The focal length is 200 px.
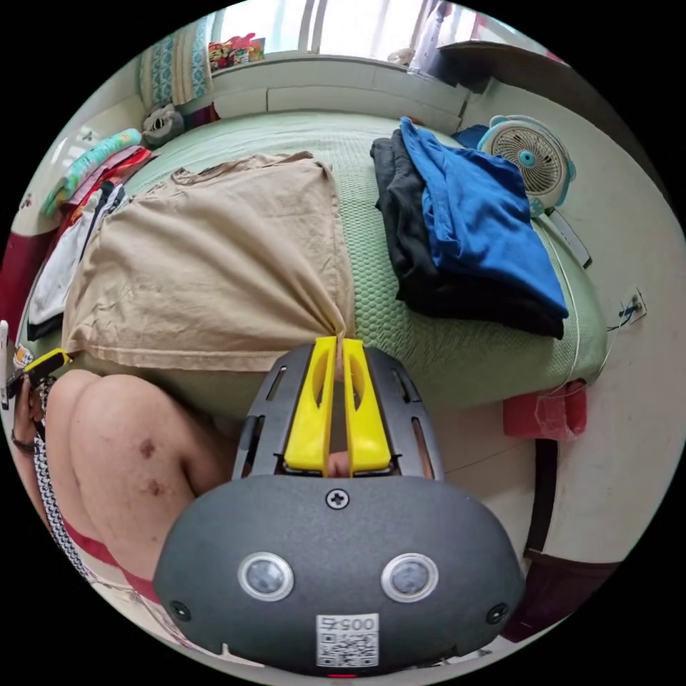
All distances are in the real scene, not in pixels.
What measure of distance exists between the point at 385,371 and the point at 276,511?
71 mm

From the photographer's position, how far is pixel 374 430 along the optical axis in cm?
7.0

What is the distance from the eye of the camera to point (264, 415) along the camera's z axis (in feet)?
0.239

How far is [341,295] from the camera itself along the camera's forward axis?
166mm

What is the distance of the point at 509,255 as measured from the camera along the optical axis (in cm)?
13.3

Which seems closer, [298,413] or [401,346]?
[298,413]

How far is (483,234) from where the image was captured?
0.439 ft

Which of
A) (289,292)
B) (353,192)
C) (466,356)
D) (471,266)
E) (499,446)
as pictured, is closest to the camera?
(471,266)

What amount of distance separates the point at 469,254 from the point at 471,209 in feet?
0.219

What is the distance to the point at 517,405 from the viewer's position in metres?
0.558

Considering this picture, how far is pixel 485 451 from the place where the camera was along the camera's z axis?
0.586 meters

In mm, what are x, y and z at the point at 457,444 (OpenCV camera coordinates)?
(399, 342, 592)

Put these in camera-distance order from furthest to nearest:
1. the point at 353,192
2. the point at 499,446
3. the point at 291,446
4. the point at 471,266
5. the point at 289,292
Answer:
the point at 499,446
the point at 353,192
the point at 289,292
the point at 471,266
the point at 291,446

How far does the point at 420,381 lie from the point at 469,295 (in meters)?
0.090

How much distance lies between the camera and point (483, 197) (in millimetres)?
147

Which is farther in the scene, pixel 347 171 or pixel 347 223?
pixel 347 171

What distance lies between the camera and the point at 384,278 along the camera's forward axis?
0.590 feet

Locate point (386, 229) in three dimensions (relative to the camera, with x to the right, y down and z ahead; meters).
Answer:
(0.034, -0.097, 0.146)

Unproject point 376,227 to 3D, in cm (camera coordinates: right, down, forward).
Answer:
(3.8, -14.0, 20.9)

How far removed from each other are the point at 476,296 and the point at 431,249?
0.174 ft

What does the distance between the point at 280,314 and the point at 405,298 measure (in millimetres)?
100

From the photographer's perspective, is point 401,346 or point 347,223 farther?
point 347,223

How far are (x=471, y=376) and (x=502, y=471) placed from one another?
2.528 ft
